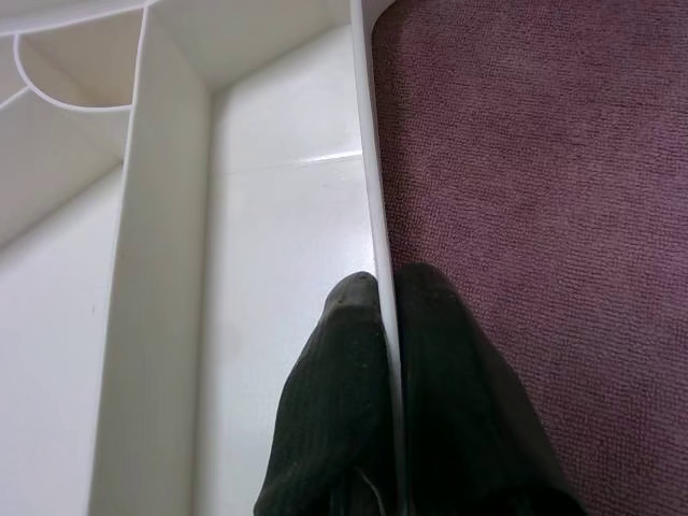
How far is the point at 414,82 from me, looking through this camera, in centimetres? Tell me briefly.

In this image, the depth of the point at 414,82 is roughly 14 centimetres.

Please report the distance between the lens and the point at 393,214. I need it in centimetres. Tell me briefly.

The estimated depth of the point at 393,214 from the camera is 12 centimetres.

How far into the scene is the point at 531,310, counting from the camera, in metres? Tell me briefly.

Measured from the camera, the point at 531,310 is 0.11 metres away.

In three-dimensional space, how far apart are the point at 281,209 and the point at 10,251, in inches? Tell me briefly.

The 3D distance between the point at 281,209 and the point at 10,251 comes to 4 inches.

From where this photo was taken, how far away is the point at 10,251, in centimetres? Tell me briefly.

From where the picture was taken, the point at 10,251 is about 16 centimetres away.

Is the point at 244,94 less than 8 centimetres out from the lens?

no

